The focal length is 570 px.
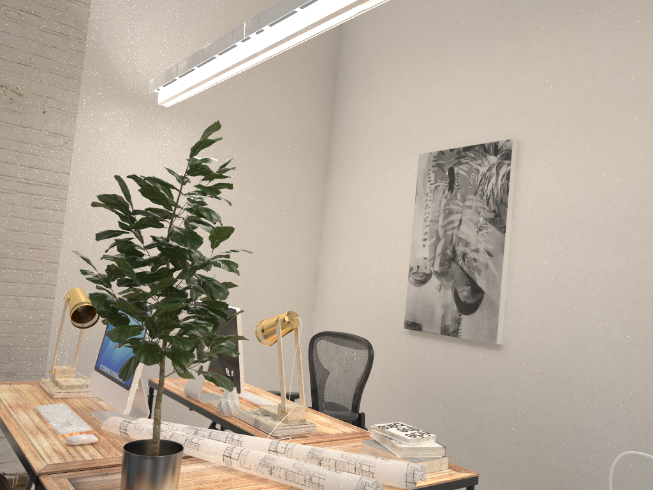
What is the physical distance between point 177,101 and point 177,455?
242cm

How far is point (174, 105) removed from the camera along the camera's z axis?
3.90m

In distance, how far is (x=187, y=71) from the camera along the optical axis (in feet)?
10.2

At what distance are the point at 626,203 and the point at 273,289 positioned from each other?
8.39 feet

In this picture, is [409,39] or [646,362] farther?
[409,39]

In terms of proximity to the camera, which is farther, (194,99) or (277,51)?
(194,99)

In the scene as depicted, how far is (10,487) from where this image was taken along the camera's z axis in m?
2.24

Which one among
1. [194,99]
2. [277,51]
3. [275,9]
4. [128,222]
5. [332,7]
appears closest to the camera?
[128,222]

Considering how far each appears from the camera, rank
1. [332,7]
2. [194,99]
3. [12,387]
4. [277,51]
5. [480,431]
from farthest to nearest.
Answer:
[194,99] → [480,431] → [12,387] → [277,51] → [332,7]

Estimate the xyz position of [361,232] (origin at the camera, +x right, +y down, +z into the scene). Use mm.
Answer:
(269, -161, 4294)

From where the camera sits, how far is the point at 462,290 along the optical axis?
135 inches

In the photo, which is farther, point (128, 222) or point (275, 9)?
point (275, 9)

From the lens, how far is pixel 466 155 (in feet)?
11.5

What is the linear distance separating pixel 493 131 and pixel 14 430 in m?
2.90

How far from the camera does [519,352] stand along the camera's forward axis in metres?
3.13

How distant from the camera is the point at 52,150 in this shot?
3.43 m

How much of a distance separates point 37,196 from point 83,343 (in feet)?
3.11

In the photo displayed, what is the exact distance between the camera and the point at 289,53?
448cm

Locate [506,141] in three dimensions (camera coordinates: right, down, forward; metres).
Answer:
(1.05, -0.65, 3.30)

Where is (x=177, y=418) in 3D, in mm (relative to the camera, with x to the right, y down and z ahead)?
(-1040, 1148, 3949)

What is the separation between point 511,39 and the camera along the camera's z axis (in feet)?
11.2

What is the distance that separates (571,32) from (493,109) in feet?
1.92

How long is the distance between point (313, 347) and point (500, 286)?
122 centimetres
